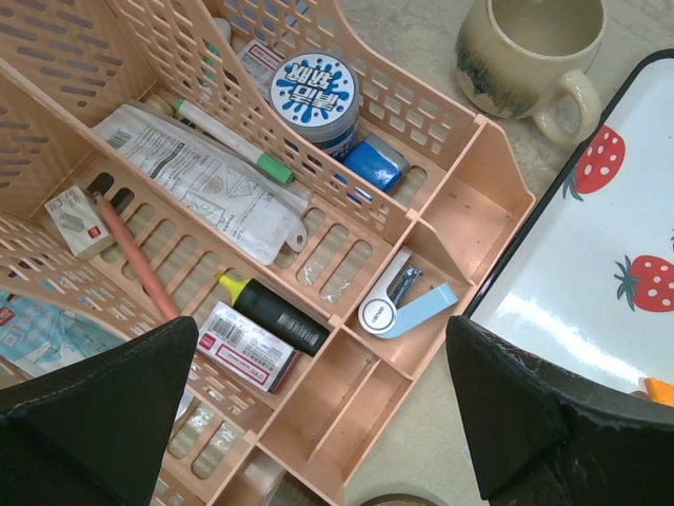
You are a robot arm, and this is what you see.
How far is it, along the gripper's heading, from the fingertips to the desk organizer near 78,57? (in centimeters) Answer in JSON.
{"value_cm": 21.2}
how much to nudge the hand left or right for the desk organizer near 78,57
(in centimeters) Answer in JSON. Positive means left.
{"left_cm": 17.4}
